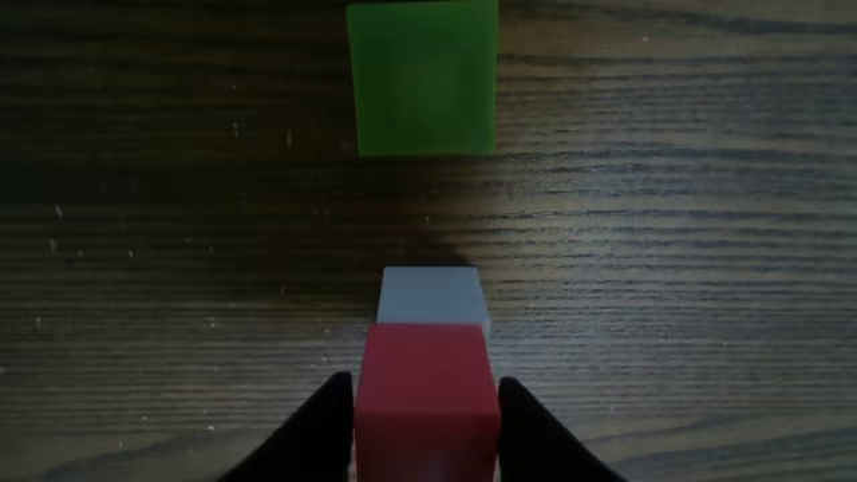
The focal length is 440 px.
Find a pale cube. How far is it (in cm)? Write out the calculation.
Position in the image: (430, 295)
Opposite edges: (380, 290), (486, 305)
Size in pixels = sqrt((486 - 380)^2 + (305 - 290)^2) = 107 px
True size ≈ 2.6 cm
Depth = focal length * true size / size in pixels = 440 * 2.6 / 107 = 10.7 cm
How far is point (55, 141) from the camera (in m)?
0.106
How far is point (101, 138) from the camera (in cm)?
10.6
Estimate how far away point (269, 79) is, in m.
0.101
